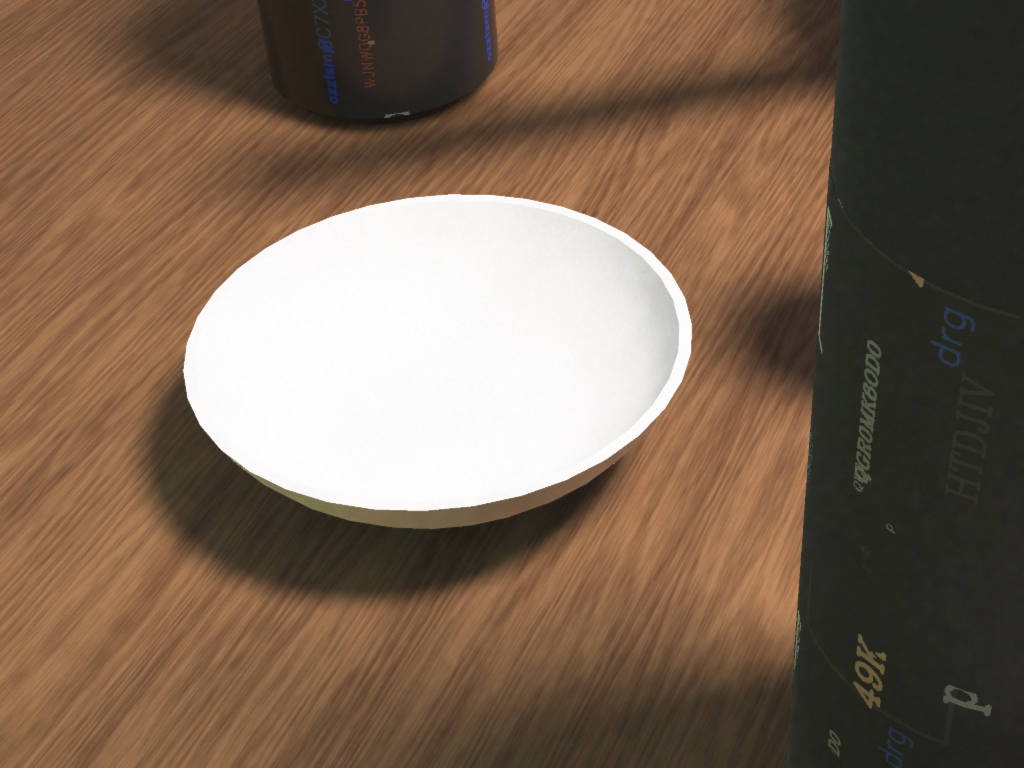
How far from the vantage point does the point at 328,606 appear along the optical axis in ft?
1.283

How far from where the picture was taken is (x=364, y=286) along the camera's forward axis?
18.21 inches

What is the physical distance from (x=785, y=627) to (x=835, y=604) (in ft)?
0.325

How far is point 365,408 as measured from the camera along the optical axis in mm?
439

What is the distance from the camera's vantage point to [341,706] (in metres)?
0.368

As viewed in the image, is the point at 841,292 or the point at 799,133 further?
the point at 799,133

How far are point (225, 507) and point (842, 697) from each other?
0.184 meters

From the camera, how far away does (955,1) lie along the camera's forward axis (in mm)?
203

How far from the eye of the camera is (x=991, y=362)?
226 mm

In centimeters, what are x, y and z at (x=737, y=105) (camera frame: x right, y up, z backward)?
(7.5, 9.2, -55.5)

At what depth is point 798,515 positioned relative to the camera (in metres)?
0.405

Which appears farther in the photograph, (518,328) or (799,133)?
(799,133)

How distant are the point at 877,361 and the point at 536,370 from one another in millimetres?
210

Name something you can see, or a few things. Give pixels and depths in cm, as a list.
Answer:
- bowl (438, 359): 45.3 cm

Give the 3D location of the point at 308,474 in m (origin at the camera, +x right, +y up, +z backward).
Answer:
(-0.050, -0.022, -0.415)

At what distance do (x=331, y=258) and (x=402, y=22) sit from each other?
0.108 metres

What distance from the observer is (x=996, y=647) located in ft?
0.843

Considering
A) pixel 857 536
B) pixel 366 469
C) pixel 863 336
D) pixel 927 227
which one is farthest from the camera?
pixel 366 469
